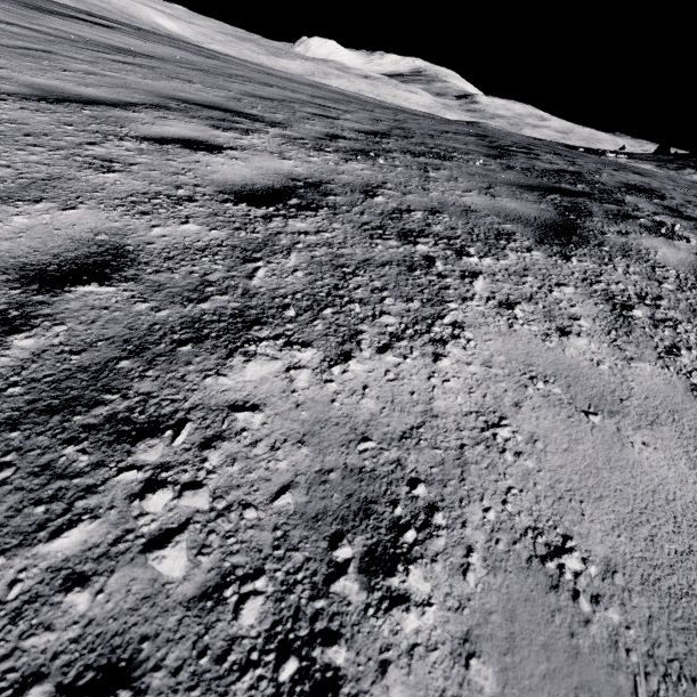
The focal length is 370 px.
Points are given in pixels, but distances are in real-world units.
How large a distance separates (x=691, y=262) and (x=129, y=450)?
12.3ft

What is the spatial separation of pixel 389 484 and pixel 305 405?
33 centimetres

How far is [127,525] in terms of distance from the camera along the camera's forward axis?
76 cm

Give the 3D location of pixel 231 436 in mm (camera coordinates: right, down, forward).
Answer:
(-314, 233, 971)

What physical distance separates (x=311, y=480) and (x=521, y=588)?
53cm

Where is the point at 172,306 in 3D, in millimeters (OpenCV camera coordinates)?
(-656, -158, 1353)

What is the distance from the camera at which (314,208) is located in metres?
2.43

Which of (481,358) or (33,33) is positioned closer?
(481,358)

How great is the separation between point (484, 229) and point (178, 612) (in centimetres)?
268

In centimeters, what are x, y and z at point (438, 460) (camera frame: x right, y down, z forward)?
(25, 31, 103)

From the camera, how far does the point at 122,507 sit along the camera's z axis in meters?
0.79

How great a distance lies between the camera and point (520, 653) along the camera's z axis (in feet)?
2.37

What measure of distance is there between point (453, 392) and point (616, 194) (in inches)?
198

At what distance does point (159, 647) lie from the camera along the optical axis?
621 millimetres

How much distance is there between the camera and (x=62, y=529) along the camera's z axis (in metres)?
0.73

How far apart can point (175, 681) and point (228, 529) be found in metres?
0.25

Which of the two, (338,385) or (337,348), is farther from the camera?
(337,348)

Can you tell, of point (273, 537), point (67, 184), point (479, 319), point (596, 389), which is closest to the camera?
point (273, 537)

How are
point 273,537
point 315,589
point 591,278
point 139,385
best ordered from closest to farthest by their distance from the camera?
point 315,589, point 273,537, point 139,385, point 591,278

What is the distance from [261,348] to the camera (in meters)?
1.24

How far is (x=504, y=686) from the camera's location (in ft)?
2.21

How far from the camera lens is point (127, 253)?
1539 mm

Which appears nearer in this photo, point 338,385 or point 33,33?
point 338,385
